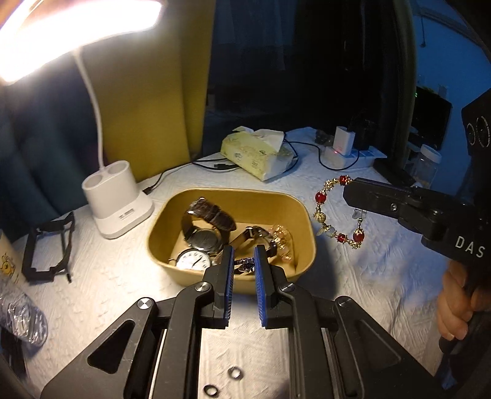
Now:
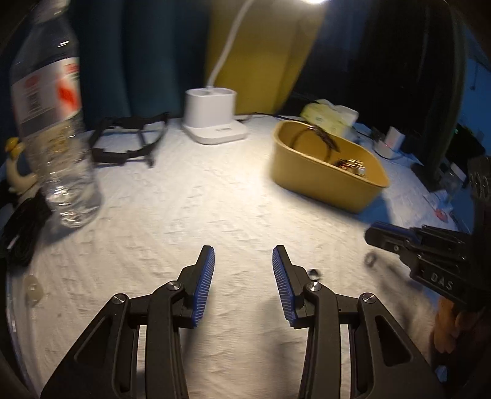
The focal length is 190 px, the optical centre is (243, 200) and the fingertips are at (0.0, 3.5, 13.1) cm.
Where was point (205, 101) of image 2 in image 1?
[99, 191]
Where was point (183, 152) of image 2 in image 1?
[92, 256]
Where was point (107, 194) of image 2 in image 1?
[47, 315]
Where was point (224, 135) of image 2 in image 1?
[127, 222]
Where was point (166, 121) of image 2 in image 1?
[74, 221]
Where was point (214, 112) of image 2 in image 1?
[113, 197]
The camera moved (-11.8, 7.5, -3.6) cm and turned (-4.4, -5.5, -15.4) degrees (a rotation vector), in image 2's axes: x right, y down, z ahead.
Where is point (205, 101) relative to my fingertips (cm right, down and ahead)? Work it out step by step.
Same point in image 1: (99, 191)
Lens distortion: too large to triangulate
Depth by eye: about 27.0 cm
Right of the camera: about -6.1 cm
Down from the camera: about -16.0 cm
From the fingertips = (right, down, depth) - fingertips = (-6.1, -16.0, 27.0) - (0.0, 3.5, 13.1) = (-6.1, -19.5, 13.9) cm
Is that point where the fingertips would close? no
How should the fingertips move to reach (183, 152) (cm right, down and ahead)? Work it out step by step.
Same point in image 1: (92, 256)
Lens distortion: too large to triangulate
Depth by eye: about 25.5 cm
Right of the camera: about -8.5 cm
Down from the camera: about -6.9 cm
From the fingertips = (right, down, depth) - fingertips = (-8.5, -6.9, 25.5) - (0.0, 3.5, 13.1) = (-8.5, -10.4, 12.4) cm
Is that point where the fingertips would close? no
